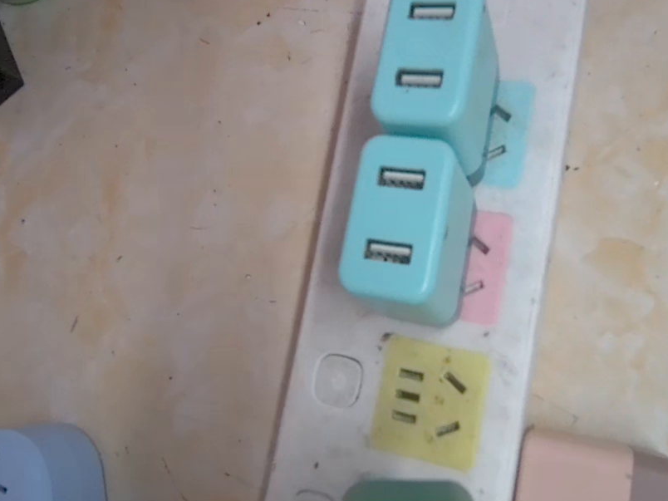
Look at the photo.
To correct an aim that landed on the free yellow socket when the white power strip was the target, which way in the image should it move, left or right? Return JSON.

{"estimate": "right"}

Which vertical rule-of-thirds line is the white power strip farther from: right or left? Return JSON.

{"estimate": "left"}

